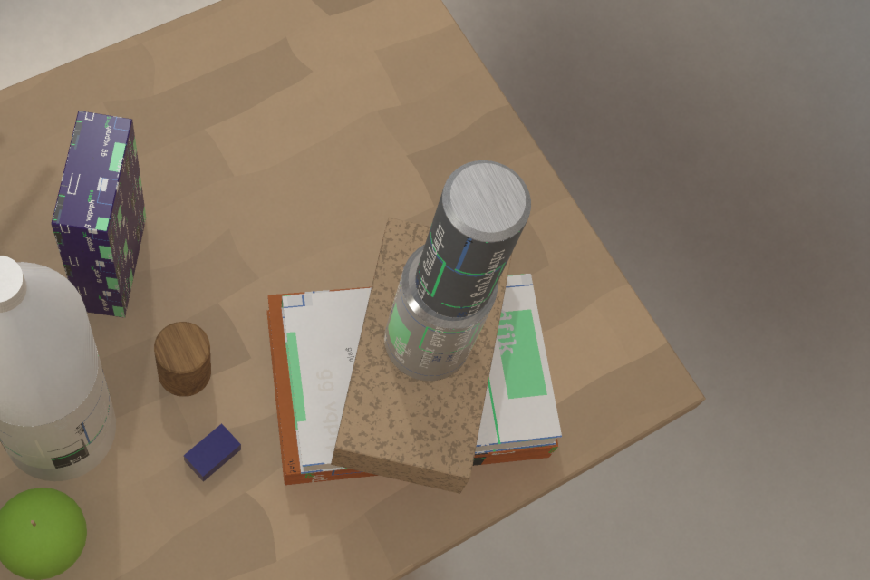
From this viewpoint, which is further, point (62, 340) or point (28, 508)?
point (28, 508)

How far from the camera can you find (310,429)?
1031 millimetres

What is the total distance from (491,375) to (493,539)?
0.79 meters

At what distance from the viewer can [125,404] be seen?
3.539ft

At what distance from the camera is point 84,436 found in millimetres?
976

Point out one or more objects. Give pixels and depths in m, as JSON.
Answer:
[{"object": "can", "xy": [471, 237], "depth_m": 0.777}, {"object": "block", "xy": [212, 452], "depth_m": 1.056}]

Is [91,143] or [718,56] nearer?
[91,143]

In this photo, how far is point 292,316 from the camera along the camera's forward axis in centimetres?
106.3

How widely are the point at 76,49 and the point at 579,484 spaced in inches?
38.44

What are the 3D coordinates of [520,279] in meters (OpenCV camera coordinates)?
(0.071, -0.009, 1.103)

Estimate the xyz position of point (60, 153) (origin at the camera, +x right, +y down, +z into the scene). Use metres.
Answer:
(-0.323, -0.117, 1.153)

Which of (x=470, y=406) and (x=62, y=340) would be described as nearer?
(x=62, y=340)

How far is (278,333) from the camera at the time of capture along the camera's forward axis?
3.548ft

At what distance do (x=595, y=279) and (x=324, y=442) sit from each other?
0.983 feet

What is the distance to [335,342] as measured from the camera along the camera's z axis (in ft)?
3.48

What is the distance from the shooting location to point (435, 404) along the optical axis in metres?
1.00

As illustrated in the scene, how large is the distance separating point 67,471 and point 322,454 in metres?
0.20

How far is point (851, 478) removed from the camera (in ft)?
6.27
